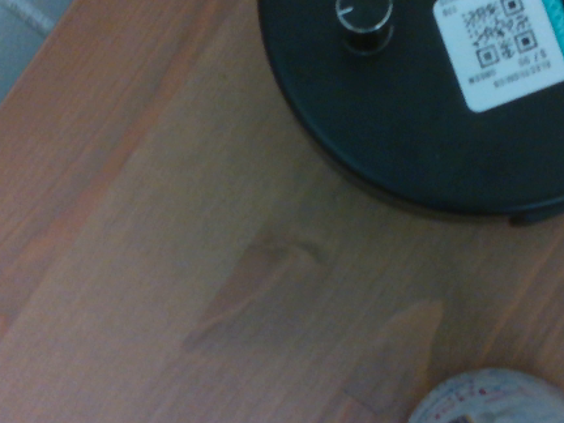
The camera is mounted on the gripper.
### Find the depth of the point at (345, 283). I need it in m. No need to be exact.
0.27 meters

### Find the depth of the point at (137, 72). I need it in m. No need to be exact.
0.28 meters

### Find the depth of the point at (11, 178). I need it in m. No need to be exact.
0.28 meters

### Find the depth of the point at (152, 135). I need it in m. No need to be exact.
0.28 meters

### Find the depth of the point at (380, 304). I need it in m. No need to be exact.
0.27 meters

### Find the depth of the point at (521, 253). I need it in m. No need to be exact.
0.26 meters

